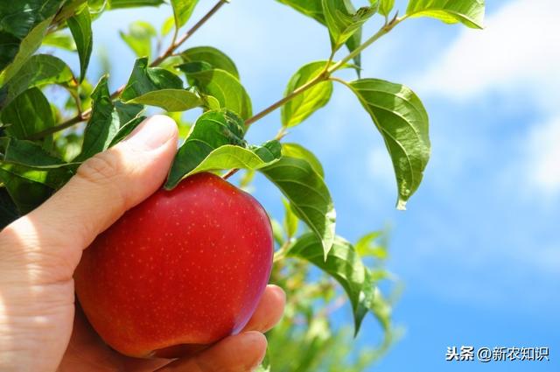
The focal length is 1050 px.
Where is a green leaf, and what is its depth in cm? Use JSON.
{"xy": [398, 129], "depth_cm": 45.0}
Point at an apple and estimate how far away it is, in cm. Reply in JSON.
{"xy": [178, 270], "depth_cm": 40.0}
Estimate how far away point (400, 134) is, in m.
0.448
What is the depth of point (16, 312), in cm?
37.6
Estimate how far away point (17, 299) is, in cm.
37.7
